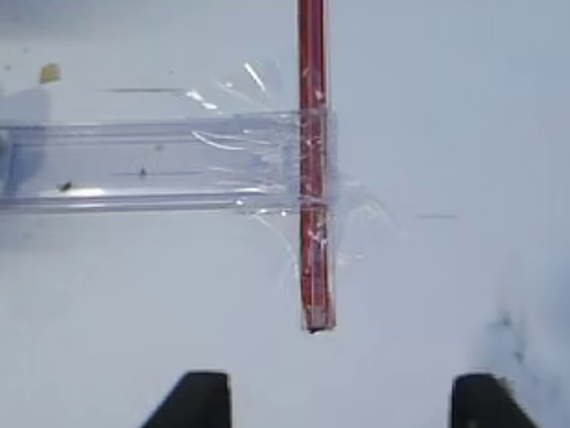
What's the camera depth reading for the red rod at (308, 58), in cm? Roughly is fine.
roughly 36cm
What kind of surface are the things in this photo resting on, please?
A pale, smooth surface with small marks
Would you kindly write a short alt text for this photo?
Red rod across clear plastic, between gripper fingers
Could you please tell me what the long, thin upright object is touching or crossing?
The end of a clear plastic piece
